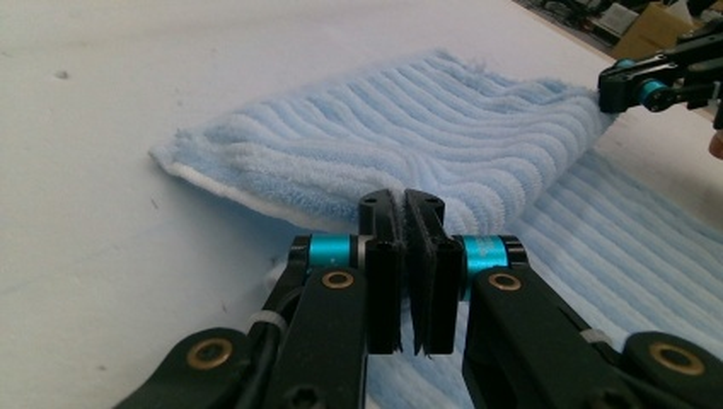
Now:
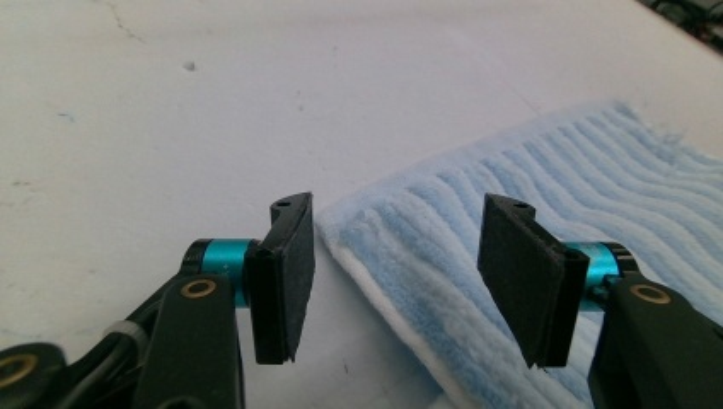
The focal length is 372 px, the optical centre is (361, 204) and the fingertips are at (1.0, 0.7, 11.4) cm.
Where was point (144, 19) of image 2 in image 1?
[8, 35]
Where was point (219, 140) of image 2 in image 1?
[95, 137]
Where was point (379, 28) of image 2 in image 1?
[257, 29]
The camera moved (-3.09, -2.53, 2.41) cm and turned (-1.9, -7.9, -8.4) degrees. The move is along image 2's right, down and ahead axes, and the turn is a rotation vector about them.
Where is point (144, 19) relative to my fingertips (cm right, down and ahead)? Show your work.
Same point in image 1: (8, 35)
Lens distortion: small
With the camera's turn undone = (8, 35) rotated by (1.9, 7.9, 8.4) degrees = (115, -3)
Disparity in x = 115 - 144 = -29 px
Pixels from centre = 115 - 361 = -246 px
Depth = (focal length × move right - pixels from centre × move ahead) / disparity = (372 × (-3.09) - (-246) × 2.41) / (-29) = (-1149.48 - (-592.86)) / (-29) = -556.62 / (-29) = 19.2 cm
Right of the camera ≈ -11.4 cm
Down from the camera ≈ -9.7 cm
Offset = (right, down, depth) - fingertips = (-11.4, -9.7, 19.2) - (1.0, 0.7, 11.4) = (-12.4, -10.4, 7.8) cm
If I closed now, would that point be between the fingertips? no
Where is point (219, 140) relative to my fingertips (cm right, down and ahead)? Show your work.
Same point in image 1: (95, 137)
Lens distortion: small
With the camera's turn undone = (95, 137) rotated by (1.9, 7.9, 8.4) degrees = (176, 98)
Disparity in x = 176 - 219 = -43 px
Pixels from centre = 176 - 361 = -185 px
Depth = (focal length × move right - pixels from centre × move ahead) / disparity = (372 × (-3.09) - (-185) × 2.41) / (-43) = (-1149.48 - (-445.85)) / (-43) = -703.63 / (-43) = 16.4 cm
Right of the camera = (x - centre x) × depth / focal length = (219 - 361) × 16.4 / 372 = -6.3 cm
Down from the camera = (y - centre y) × depth / focal length = (140 - 204) × 16.4 / 372 = -2.8 cm
Offset = (right, down, depth) - fingertips = (-6.3, -2.8, 16.4) - (1.0, 0.7, 11.4) = (-7.3, -3.5, 5.0) cm
If I closed now, would that point be between the fingertips? no
